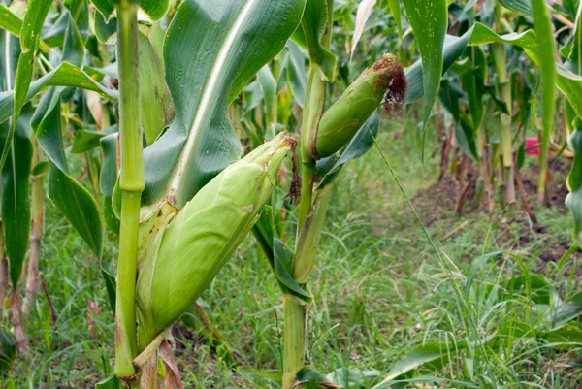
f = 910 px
the green husk at column 201, row 238 broader than 5 cm
Write 1 for yes and 0 for no. -> 1
Estimate, in the real 3D scene, the distance from the corn leaf at column 56, row 156 to the green husk at column 201, row 238. Give it in centimetres. -> 32.1 cm
What's the camera depth reading for the green husk at column 201, row 238 (centimetres)? -> 90.9 cm
How far does the camera sit from the corn leaf at column 56, row 156 (centimetres)? -> 114.0 cm
Tell me the actual length of the green husk at column 201, row 238. Give it in centimetres. -> 25.6 cm
